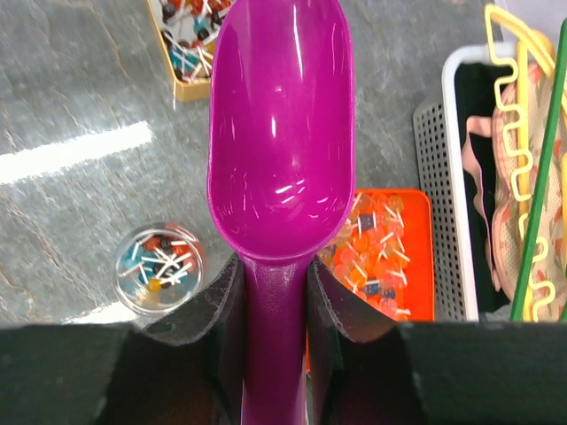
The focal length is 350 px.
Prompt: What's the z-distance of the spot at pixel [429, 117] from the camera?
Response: Roughly 15.8 inches.

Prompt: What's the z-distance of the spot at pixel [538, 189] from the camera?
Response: Roughly 13.8 inches.

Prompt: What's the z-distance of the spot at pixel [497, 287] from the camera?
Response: Roughly 15.2 inches.

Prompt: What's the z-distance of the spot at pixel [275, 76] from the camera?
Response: Roughly 6.0 inches.

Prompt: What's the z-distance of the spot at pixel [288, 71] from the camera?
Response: Roughly 5.9 inches.

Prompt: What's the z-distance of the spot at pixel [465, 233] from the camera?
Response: Roughly 13.7 inches.

